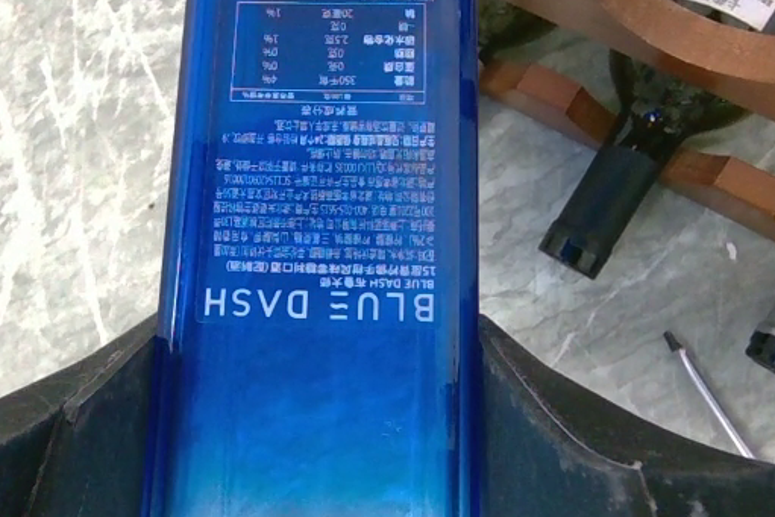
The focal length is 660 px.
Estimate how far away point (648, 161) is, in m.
0.284
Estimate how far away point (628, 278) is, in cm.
32.0
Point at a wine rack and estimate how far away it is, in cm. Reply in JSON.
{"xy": [753, 43], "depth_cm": 19.6}
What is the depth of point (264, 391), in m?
0.116
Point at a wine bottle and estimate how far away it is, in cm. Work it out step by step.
Position in the image: (320, 187)
Edges: (166, 247), (476, 247)
Apparent size = 476 − 166 = 310 px
Physical size ≈ 5.8 cm
Distance = focal length × physical size ÷ apparent size = 660 × 5.8 ÷ 310 = 12.3 cm
